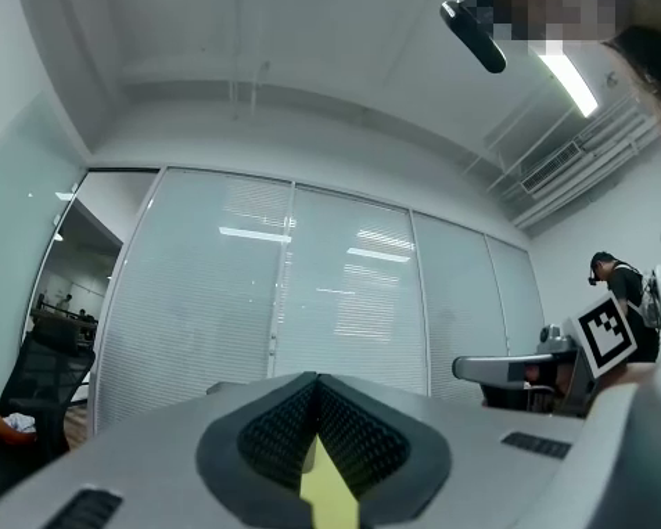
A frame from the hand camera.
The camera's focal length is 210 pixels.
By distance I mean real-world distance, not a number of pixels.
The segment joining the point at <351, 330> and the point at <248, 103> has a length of 259 cm.
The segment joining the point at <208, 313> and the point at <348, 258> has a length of 101 cm.
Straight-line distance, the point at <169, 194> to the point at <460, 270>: 257 cm.
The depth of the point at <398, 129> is 230 cm.
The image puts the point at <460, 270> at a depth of 181 cm.
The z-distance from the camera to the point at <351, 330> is 132 cm.
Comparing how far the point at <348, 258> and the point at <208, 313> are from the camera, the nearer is the point at <208, 313>.
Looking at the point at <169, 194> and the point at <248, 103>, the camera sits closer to the point at <169, 194>.
